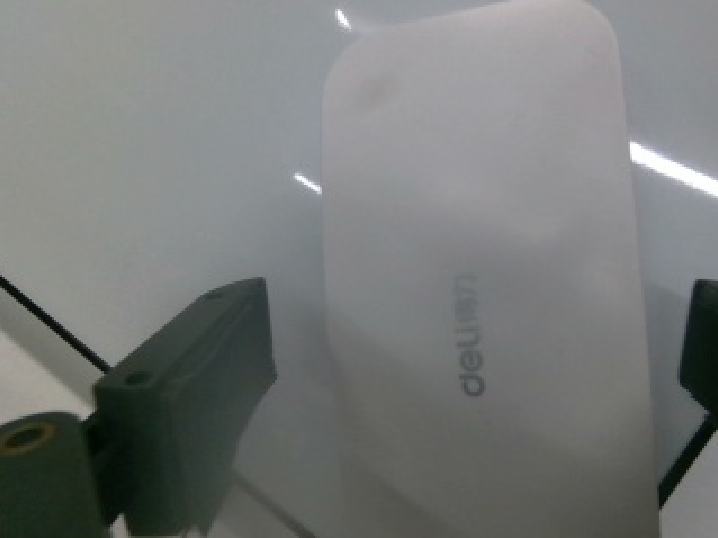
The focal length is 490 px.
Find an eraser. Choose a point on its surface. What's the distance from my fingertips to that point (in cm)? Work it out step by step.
Where the fingertips would meet: at (469, 307), depth ≈ 11.2 cm
Eraser: at (485, 271), depth ≈ 10.1 cm
Forward = object depth - fingertip depth = 10.1 - 11.2 = -1.1 cm
Right of the fingertips ≈ 0.2 cm
Down from the fingertips ≈ -0.8 cm
Total distance = sqrt(forward^2 + right^2 + down^2) = sqrt((-1.1)^2 + 0.2^2 + (-0.8)^2) = 1.4 cm
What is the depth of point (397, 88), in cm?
11.8
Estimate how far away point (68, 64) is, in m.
0.148
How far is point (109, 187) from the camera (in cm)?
14.5
